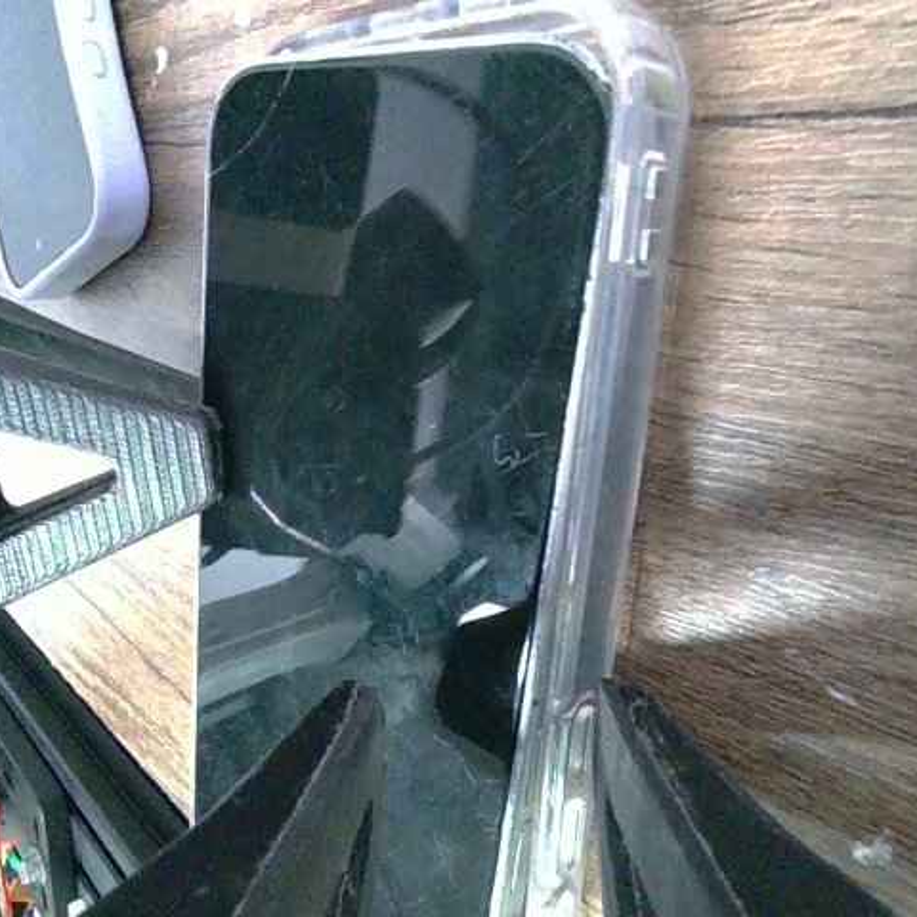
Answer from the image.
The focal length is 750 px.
What lateral and vertical jog brings the TCP onto the line toward the phone case at (x=625, y=48)? In cm, please. No need to be exact. Use signs: + is right and down. Answer: (1, -8)
How much farther forward along the gripper's axis is the phone case at (x=625, y=48) than the fingertips? In cm, please. No need to be exact. Answer: 1
